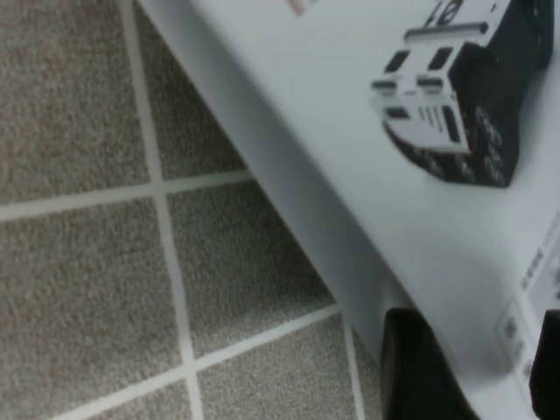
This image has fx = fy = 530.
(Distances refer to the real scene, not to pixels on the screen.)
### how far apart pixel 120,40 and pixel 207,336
about 7.5 cm

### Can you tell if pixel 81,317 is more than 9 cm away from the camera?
yes

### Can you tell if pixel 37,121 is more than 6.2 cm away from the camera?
yes

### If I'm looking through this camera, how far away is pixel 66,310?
about 11.5 cm

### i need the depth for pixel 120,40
about 12.5 cm

